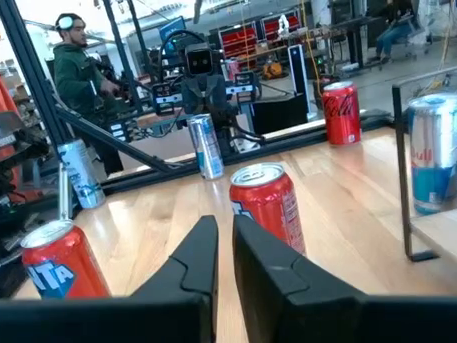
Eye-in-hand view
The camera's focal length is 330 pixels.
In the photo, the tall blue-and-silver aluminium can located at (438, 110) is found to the right of the gripper.
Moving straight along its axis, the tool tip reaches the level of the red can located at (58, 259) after 169mm.
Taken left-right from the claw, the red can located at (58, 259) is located 140mm left.
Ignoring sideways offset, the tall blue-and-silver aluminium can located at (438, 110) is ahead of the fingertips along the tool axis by 192mm.
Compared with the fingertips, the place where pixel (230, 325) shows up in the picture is lower.
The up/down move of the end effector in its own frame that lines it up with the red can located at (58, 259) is 125mm down.
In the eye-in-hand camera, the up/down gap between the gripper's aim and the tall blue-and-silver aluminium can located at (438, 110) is 14mm up.
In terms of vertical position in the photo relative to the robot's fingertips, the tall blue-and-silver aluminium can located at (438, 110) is further up.
